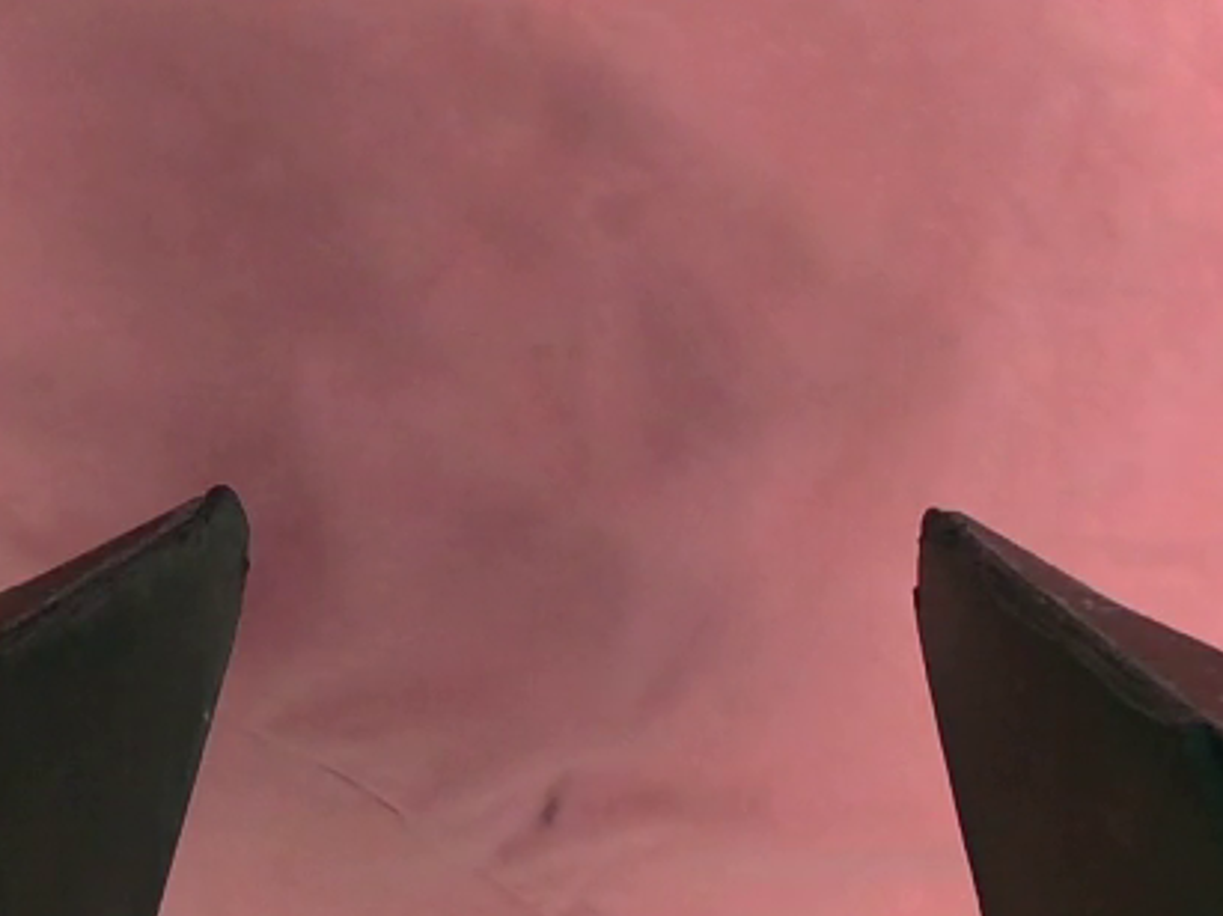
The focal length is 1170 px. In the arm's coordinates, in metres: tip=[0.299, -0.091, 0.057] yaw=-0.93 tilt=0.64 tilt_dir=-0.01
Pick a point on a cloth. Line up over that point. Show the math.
Cloth: pixel (617, 138)
Spot straight below the gripper: (471, 398)
Offset right in the picture ≈ 0.025 m
Offset up in the picture ≈ 0.041 m
Picture right, in the arm's axes = (cos(yaw), sin(yaw)) = (cos(-0.93), sin(-0.93)) = (0.598, -0.802)
Picture up, in the arm's axes = (-sin(yaw), cos(yaw)) = (0.802, 0.598)
Move = offset right * picture right + offset up * picture up = 0.025 * (0.598, -0.802) + 0.041 * (0.802, 0.598) = (0.048, 0.004) m
Target = tip + move = (0.299, -0.091) + (0.048, 0.004) = (0.347, -0.087) m
Length of the move = sqrt(0.048^2 + 0.004^2) = 0.048 m
Lined up already (within 0.02 m)? 0.048 >= 0.02, so no
